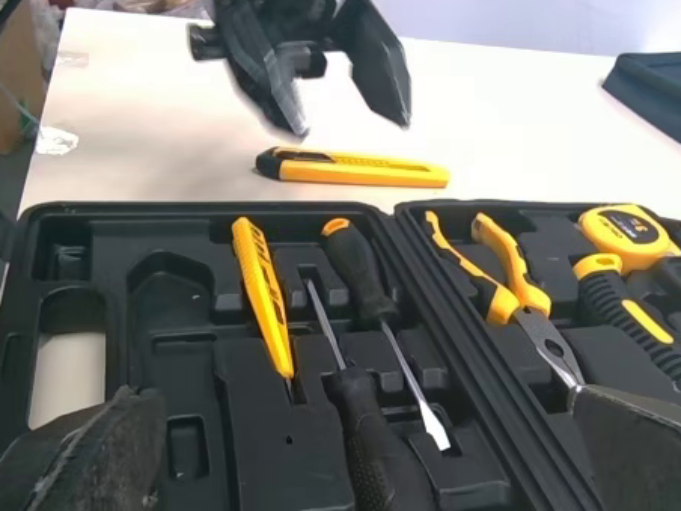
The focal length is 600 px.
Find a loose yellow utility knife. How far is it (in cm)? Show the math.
Location: (351, 168)
Edge pixels: (257, 163), (449, 175)
Size in the image = √((449 - 257)² + (175 - 163)²) = 192 px
Real size ≈ 14.4 cm
Distance = focal length × real size / size in the image = 600 × 14.4 / 192 = 45.0 cm
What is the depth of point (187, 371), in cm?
24.7
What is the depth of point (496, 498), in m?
0.213
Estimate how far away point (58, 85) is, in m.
0.486
